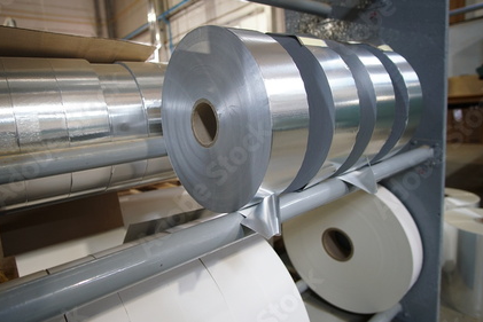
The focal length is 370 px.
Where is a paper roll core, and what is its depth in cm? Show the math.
Position in the image: (204, 123)
Edges: (202, 99), (207, 147)
Apparent size = √((207 - 202)² + (147 - 99)²) = 48 px
Physical size ≈ 9.7 cm
Depth = focal length × physical size / apparent size = 370 × 9.7 / 48 = 74.8 cm
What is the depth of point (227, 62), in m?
0.627
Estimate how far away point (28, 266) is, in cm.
109.6
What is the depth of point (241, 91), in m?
0.613
